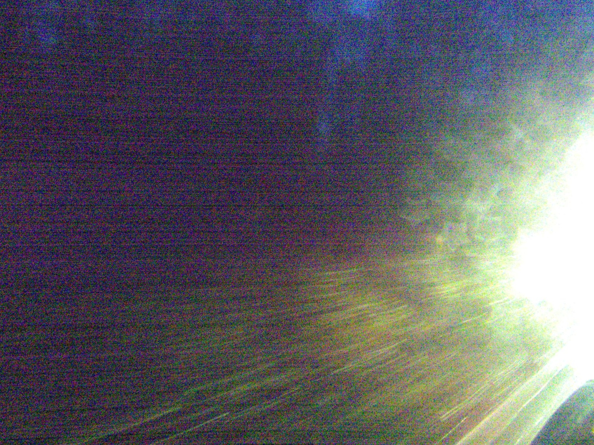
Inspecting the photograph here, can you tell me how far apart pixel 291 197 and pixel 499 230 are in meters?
5.88

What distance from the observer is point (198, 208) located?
5.10 m

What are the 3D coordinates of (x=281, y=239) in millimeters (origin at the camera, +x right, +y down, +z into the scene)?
(-206, 219, 4868)

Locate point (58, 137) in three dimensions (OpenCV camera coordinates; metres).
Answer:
(-9.47, -3.26, 14.19)

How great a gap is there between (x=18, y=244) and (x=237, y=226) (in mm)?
2364

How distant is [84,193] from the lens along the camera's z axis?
4.78 meters

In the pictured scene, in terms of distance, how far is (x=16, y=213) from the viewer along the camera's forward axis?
11.6 feet

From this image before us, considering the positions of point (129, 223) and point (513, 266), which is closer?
point (129, 223)

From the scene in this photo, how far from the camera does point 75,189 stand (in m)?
4.86

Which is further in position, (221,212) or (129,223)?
(221,212)

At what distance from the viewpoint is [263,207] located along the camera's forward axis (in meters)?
5.95

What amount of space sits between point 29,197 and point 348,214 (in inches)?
192

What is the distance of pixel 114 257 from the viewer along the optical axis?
340 cm

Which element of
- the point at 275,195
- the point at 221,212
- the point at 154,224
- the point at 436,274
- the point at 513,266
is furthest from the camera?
the point at 513,266

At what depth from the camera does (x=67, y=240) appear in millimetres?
3341

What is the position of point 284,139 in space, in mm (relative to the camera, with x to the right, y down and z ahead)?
(-308, -1978, 9140)

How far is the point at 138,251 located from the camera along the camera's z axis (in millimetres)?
3599

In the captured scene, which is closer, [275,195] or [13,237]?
[13,237]

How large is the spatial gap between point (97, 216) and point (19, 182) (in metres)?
1.64

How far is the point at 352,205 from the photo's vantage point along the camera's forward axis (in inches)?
307

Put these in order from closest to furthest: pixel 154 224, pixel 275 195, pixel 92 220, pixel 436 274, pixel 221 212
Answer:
pixel 92 220 → pixel 154 224 → pixel 221 212 → pixel 436 274 → pixel 275 195

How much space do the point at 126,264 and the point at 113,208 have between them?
1194 millimetres

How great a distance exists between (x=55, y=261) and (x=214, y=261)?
1451mm
